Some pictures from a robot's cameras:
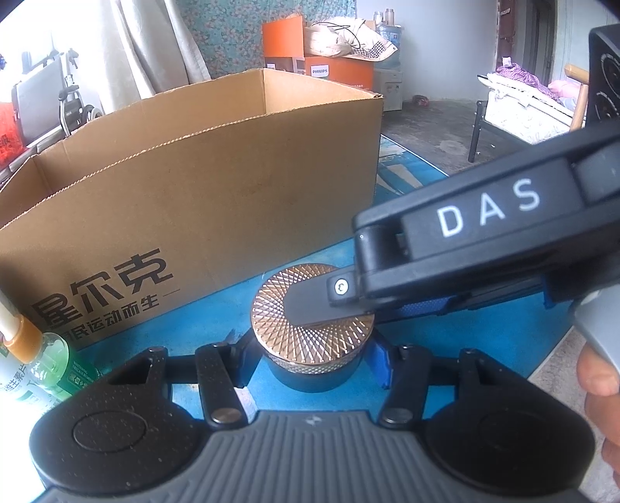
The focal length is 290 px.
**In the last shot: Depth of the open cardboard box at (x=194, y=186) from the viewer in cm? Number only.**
13.6

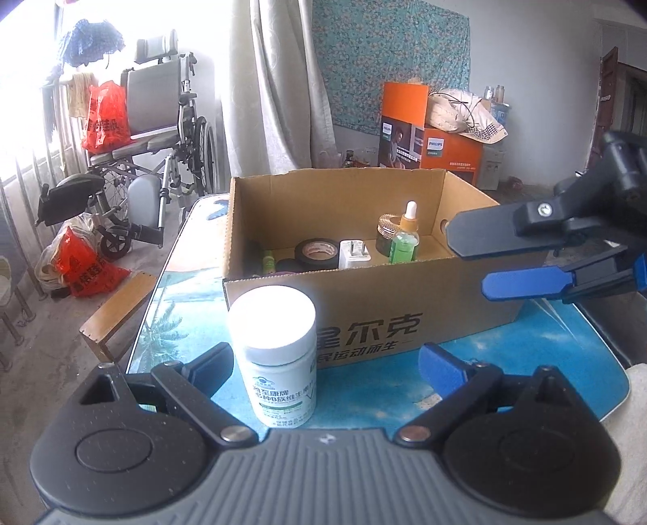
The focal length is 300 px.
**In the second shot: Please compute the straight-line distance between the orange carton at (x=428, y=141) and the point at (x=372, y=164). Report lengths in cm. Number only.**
76.5

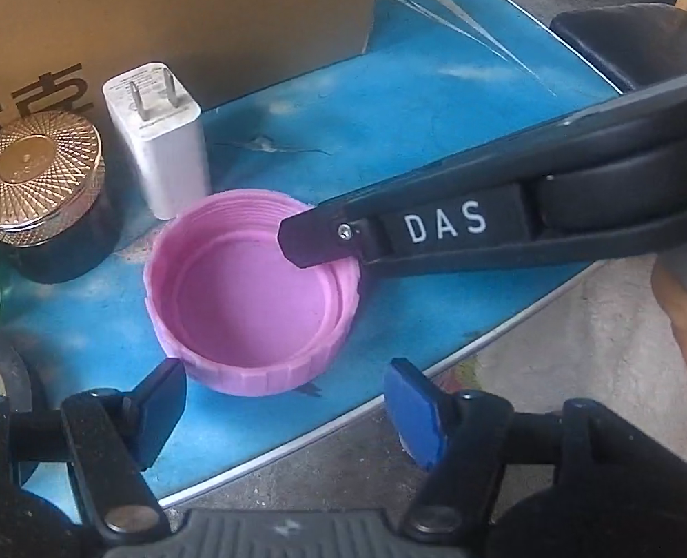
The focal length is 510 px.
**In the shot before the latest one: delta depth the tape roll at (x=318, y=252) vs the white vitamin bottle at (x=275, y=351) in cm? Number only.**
24.6

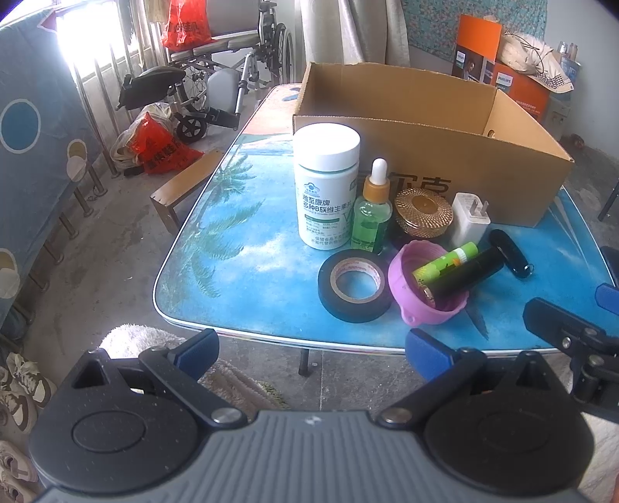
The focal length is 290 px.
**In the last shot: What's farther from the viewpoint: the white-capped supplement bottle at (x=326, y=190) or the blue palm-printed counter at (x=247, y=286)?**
blue palm-printed counter

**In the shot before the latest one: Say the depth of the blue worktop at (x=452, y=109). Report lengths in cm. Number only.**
26.0

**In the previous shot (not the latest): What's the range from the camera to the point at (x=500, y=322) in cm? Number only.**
19.8

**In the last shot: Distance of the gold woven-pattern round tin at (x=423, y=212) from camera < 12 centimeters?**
No.

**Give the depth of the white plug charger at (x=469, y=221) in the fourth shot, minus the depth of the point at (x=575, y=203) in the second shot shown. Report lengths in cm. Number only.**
16.7

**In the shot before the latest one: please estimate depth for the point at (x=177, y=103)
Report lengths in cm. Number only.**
17.4

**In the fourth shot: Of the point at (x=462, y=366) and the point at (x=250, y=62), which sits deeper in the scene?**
point at (x=250, y=62)

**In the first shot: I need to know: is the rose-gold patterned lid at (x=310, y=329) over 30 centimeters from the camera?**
No.

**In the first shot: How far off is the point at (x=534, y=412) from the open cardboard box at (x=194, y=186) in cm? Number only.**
16.4

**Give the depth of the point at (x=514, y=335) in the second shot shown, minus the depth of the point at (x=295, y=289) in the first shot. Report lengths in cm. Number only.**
19.8

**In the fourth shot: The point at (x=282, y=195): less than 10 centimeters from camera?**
No.

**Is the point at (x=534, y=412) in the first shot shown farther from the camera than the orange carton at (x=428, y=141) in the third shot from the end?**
No.

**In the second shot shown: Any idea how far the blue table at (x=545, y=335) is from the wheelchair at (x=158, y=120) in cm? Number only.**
181.7

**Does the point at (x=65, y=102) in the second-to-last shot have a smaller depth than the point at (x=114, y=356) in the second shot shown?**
Yes.

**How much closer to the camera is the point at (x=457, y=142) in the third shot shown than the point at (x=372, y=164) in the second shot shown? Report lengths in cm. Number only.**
179.4

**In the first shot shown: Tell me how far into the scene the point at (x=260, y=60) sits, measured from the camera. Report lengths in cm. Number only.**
158.1

